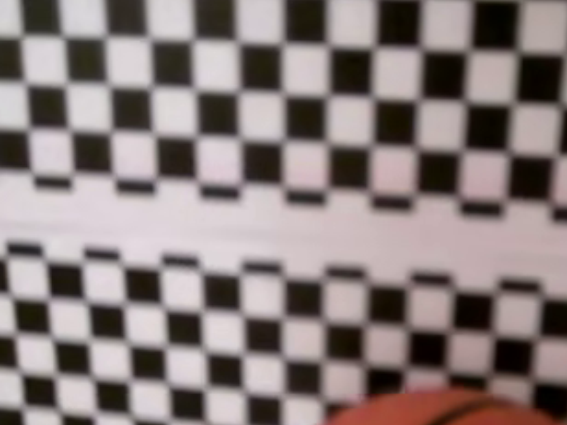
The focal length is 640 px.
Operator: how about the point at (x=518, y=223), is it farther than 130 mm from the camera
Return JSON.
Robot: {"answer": false}
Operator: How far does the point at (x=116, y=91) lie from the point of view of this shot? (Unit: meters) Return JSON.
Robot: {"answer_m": 0.118}
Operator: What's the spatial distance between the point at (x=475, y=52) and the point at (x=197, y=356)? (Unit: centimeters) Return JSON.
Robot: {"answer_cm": 7.4}
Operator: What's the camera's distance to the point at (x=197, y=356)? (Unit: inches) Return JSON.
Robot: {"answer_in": 4.9}
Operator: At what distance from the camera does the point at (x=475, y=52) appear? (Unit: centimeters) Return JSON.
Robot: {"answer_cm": 10.0}
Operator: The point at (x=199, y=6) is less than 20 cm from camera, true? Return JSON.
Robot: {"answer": true}
